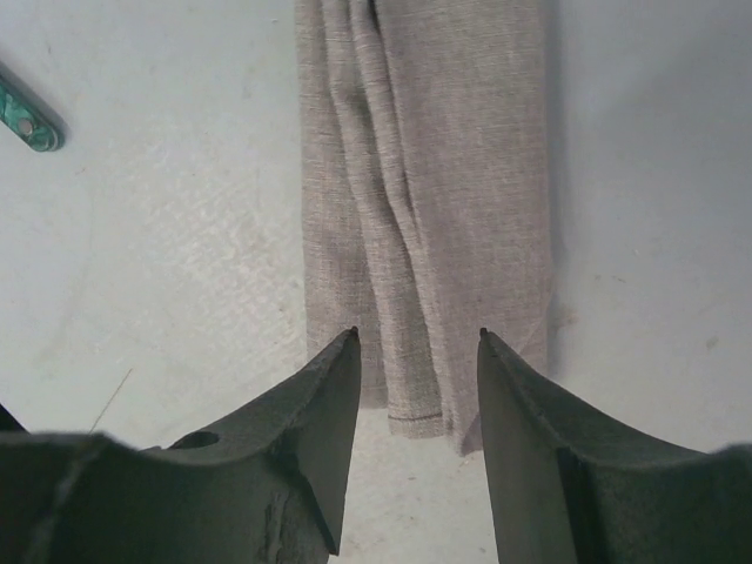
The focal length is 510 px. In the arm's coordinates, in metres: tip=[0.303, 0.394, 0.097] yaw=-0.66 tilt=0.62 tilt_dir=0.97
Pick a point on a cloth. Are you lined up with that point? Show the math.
Cloth: at (423, 112)
Spot straight below the gripper: (423, 286)
Offset right in the picture ≈ -0.001 m
Offset up in the picture ≈ 0.066 m
Picture right, in the arm's axes = (cos(yaw), sin(yaw)) = (cos(-0.66), sin(-0.66)) = (0.790, -0.613)
Picture up, in the arm's axes = (-sin(yaw), cos(yaw)) = (0.613, 0.790)
Move = offset right × picture right + offset up × picture up = -0.001 × (0.790, -0.613) + 0.066 × (0.613, 0.790) = (0.040, 0.053) m
New position = tip + move = (0.303, 0.394) + (0.040, 0.053) = (0.343, 0.447) m
Distance to move = √(0.040² + 0.053²) = 0.066 m
Lined up (within 0.02 m)? 0.066 ≥ 0.02, so no
